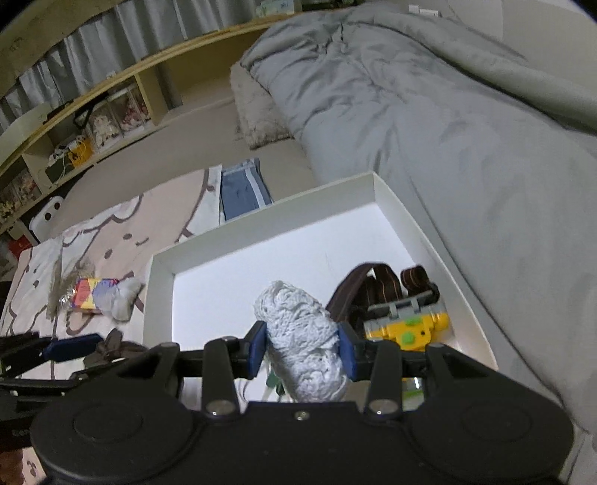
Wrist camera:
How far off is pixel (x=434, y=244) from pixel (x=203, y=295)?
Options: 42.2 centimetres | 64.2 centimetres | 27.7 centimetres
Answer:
27.7 centimetres
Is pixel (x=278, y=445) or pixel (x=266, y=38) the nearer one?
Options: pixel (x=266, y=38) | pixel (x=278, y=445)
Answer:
pixel (x=278, y=445)
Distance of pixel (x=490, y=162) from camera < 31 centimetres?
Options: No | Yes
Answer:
Yes
